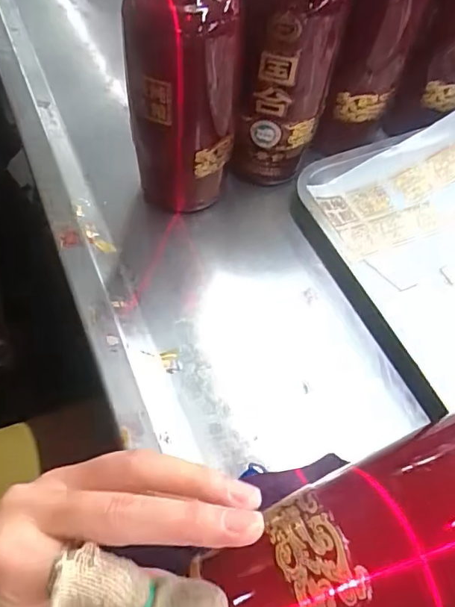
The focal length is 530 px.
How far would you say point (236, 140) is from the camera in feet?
1.50

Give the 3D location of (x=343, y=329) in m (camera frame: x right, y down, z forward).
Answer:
(0.089, 0.021, 0.411)

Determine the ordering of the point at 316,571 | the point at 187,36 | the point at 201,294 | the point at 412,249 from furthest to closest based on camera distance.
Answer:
the point at 412,249
the point at 201,294
the point at 187,36
the point at 316,571

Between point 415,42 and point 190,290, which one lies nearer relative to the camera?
point 190,290

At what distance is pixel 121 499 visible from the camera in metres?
0.20

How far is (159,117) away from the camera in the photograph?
1.288 feet

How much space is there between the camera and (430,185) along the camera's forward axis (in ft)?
1.64

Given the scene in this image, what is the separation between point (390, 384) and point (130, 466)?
0.23 metres

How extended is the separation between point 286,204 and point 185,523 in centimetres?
33.5

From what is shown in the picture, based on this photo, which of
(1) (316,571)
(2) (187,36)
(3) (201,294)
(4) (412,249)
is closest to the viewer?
(1) (316,571)

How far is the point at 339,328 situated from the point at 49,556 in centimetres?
27.8

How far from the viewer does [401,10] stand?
1.468 ft

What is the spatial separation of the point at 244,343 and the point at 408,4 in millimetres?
303

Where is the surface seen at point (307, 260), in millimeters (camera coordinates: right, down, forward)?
(66, -35, 442)

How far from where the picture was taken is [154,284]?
0.42m

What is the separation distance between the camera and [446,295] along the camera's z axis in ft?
1.42

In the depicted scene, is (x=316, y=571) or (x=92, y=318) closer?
(x=316, y=571)

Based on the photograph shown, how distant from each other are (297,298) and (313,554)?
0.800 ft

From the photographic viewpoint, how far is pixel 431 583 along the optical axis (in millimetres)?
194

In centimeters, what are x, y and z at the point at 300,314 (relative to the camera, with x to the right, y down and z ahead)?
(5.7, 0.9, 41.6)

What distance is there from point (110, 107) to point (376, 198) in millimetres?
1296

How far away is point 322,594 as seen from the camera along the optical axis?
19.2cm
